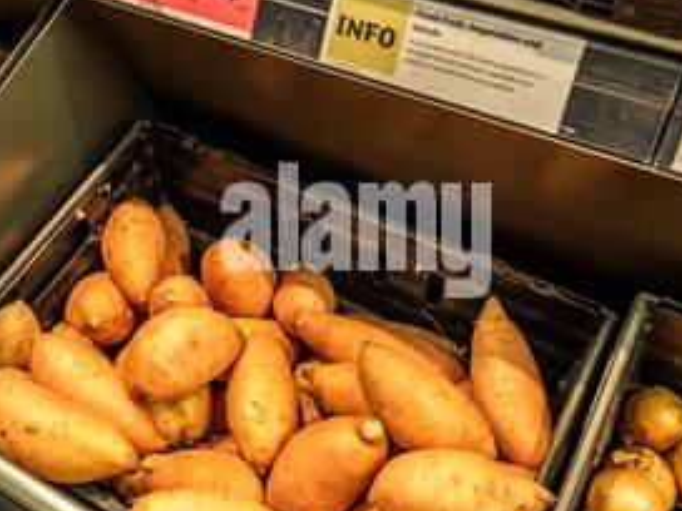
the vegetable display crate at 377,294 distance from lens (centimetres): 104.7
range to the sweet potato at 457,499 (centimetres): 78.5
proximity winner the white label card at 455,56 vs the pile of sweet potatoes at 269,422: white label card
